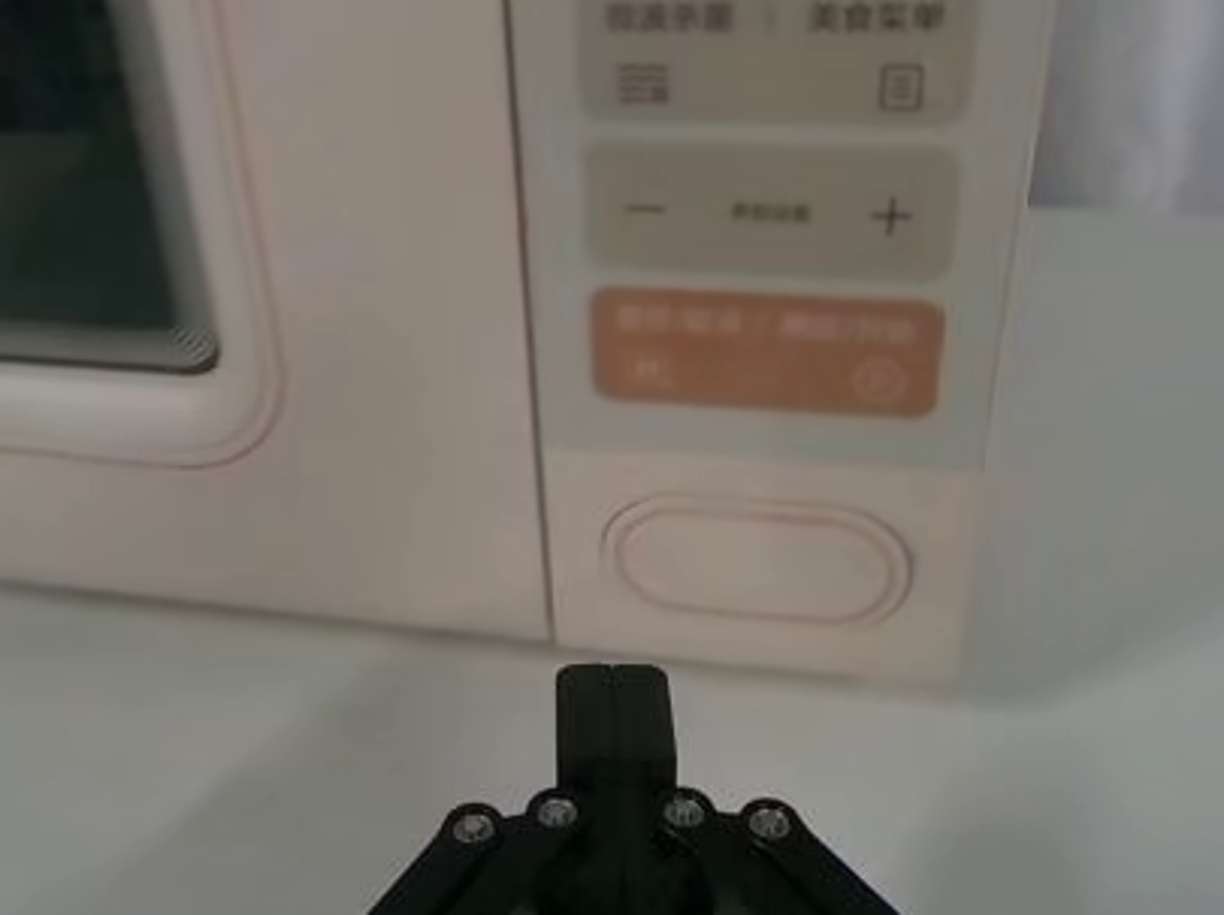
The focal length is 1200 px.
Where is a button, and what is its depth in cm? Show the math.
Location: (754, 560)
Opposite edges: (605, 551), (910, 571)
Span in pixels = √((910 − 605)² + (571 − 551)²) = 306 px
True span ≈ 5.7 cm
Depth = focal length × true span ÷ span in pixels = 1200 × 5.7 ÷ 306 = 22.4 cm
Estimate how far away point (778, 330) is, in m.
0.199
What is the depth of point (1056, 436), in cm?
32.2
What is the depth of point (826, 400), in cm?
20.4
